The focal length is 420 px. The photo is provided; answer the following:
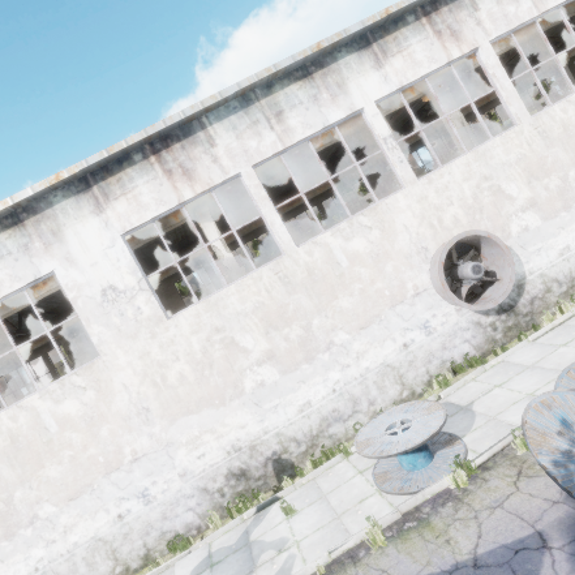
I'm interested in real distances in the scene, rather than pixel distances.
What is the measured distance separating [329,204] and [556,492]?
3764cm

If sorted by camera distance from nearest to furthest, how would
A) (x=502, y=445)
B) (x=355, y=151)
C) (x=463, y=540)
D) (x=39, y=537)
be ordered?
(x=463, y=540) < (x=502, y=445) < (x=39, y=537) < (x=355, y=151)

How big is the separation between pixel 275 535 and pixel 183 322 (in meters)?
5.52

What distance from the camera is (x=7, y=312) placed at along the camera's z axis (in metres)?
12.7

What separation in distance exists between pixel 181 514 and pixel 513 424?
27.0ft

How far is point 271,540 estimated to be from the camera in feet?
29.8

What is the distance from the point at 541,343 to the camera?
1181 cm

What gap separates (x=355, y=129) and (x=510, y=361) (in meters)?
9.27

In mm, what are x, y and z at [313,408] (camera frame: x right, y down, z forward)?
(652, 3340, 11619)

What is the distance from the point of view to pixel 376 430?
9.63 metres

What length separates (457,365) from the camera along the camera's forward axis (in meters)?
12.5

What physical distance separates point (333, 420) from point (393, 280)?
427cm

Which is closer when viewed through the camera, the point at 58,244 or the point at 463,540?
the point at 463,540

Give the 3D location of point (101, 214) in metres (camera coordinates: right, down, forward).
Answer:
(-5.06, -1.98, 10.77)

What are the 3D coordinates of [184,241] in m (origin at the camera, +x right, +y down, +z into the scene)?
(-7.12, -3.11, 27.77)

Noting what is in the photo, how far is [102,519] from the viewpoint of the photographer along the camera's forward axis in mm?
10334

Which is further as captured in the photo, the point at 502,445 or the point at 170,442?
the point at 170,442

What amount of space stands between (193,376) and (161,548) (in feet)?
14.9

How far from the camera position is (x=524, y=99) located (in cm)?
4422

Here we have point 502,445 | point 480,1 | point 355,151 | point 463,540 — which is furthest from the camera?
point 355,151

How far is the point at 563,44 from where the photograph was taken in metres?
34.8

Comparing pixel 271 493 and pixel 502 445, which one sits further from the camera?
pixel 271 493

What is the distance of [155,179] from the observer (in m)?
11.1
